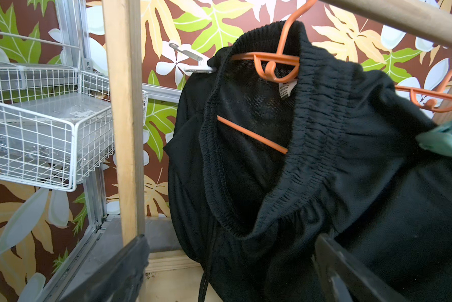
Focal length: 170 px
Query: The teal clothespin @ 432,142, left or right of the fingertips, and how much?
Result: 136 mm right to line up with the teal clothespin @ 432,142.
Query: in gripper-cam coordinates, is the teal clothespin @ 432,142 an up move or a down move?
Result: In the picture, up.
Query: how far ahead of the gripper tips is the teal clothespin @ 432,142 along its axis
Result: Approximately 42 mm.
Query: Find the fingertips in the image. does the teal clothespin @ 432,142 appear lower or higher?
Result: In the image, the teal clothespin @ 432,142 appears higher than the fingertips.
